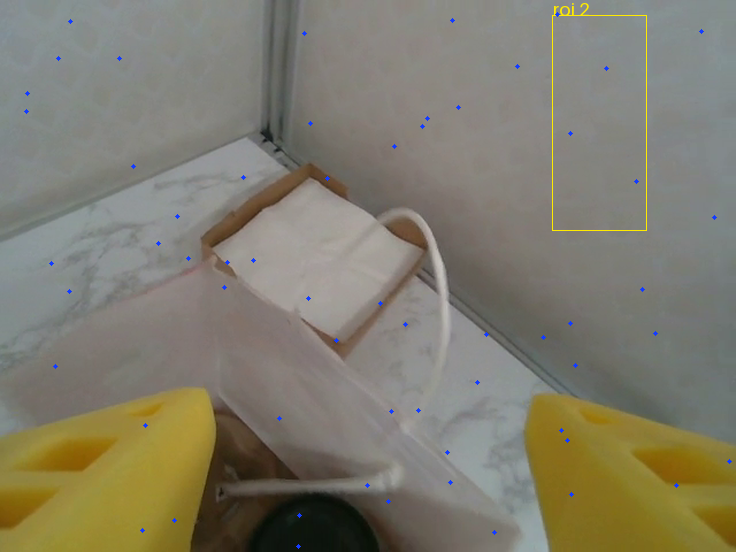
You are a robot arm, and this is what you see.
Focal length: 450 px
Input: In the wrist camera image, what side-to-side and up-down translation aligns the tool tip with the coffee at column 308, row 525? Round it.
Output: Left: 2 inches, down: 8 inches.
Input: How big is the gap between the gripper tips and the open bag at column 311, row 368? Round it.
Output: 6 inches.
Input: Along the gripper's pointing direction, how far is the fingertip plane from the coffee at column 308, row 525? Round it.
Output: 4 inches.
